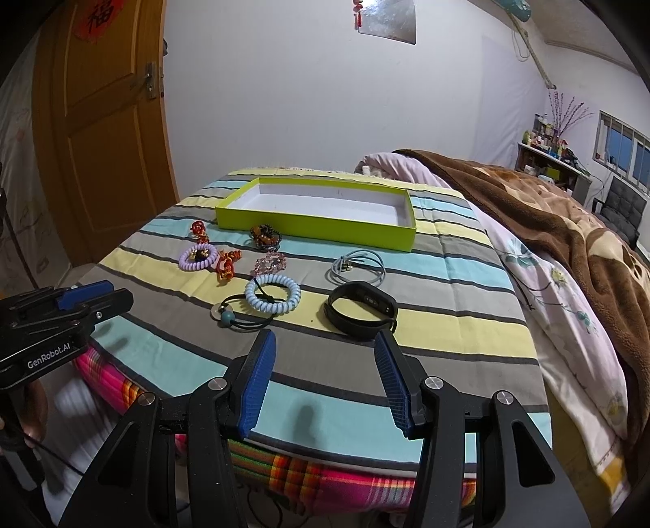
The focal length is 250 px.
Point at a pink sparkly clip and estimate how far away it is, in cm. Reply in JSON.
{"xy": [274, 261], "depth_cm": 28.4}
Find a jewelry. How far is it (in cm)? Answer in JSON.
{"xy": [202, 255], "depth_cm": 28.3}
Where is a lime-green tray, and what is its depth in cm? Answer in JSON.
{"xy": [357, 213], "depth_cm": 38.8}
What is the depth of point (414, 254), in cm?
30.2
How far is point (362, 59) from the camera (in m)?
1.04
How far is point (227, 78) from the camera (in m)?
0.97
